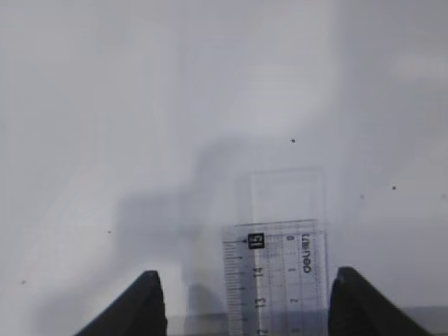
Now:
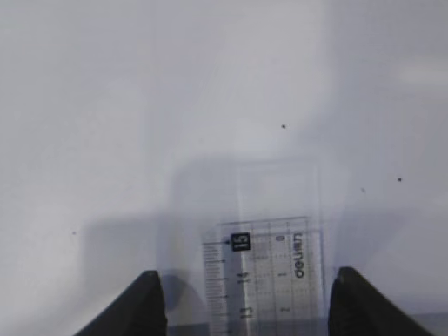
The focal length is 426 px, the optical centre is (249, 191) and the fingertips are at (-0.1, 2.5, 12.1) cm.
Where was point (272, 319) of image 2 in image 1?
[283, 308]
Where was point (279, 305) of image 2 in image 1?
[289, 297]
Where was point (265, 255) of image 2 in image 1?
[277, 252]
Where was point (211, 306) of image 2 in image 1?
[230, 297]
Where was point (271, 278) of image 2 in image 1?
[282, 273]
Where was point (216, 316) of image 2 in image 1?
[234, 305]
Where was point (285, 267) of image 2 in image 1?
[295, 263]
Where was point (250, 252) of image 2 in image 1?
[265, 250]
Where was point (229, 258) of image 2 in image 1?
[246, 255]
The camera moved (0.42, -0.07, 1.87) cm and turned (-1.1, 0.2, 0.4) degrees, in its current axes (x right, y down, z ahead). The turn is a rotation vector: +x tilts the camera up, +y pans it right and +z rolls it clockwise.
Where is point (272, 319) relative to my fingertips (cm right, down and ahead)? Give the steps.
In image 1: (283, 308)
Lens distortion: small
With the camera's turn undone = (283, 308) rotated by (1.1, -0.2, -0.4) degrees = (282, 299)
Disparity in y = 299 - 319 = -20 px
Pixels from centre = 299 - 191 = 108 px
Depth = (focal length * move down - pixels from centre * move ahead) / disparity = (426 * (-0.07) - 108 * 1.87) / (-20) = (-29.82 - 201.96) / (-20) = -231.78 / (-20) = 11.6 cm
Right of the camera = (x - centre x) * depth / focal length = (272 - 249) * 11.6 / 426 = 0.6 cm
Down from the camera = (y - centre y) * depth / focal length = (319 - 191) * 11.6 / 426 = 3.5 cm
From the fingertips = (right, down, depth) - fingertips = (0.6, 3.5, 11.6) - (-0.1, 2.5, 12.1) = (0.7, 1.0, -0.5) cm
Between the fingers? yes
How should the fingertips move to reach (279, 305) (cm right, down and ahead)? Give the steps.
In image 1: (289, 297)
Lens distortion: small
With the camera's turn undone = (289, 297) rotated by (1.1, -0.2, -0.4) degrees = (288, 288)
Disparity in y = 288 - 305 = -17 px
Pixels from centre = 288 - 191 = 97 px
Depth = (focal length * move down - pixels from centre * move ahead) / disparity = (426 * (-0.07) - 97 * 1.87) / (-17) = (-29.82 - 181.39) / (-17) = -211.21 / (-17) = 12.4 cm
Right of the camera = (x - centre x) * depth / focal length = (279 - 249) * 12.4 / 426 = 0.9 cm
Down from the camera = (y - centre y) * depth / focal length = (305 - 191) * 12.4 / 426 = 3.3 cm
From the fingertips = (right, down, depth) - fingertips = (0.9, 3.3, 12.4) - (-0.1, 2.5, 12.1) = (1.0, 0.8, 0.3) cm
Between the fingers? yes
